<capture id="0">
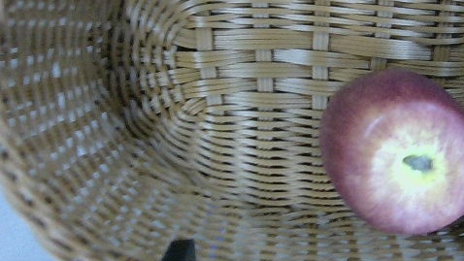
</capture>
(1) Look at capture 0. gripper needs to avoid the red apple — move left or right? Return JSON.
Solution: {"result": "left"}
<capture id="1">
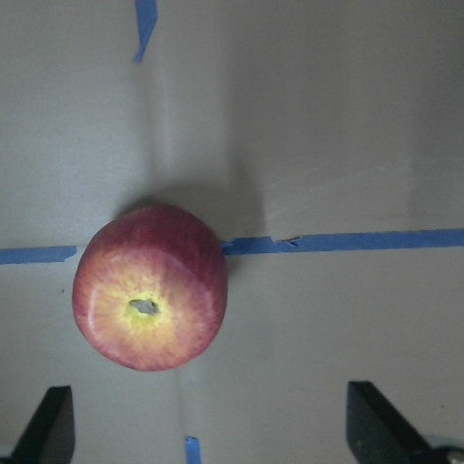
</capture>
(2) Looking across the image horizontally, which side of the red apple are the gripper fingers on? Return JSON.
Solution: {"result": "right"}
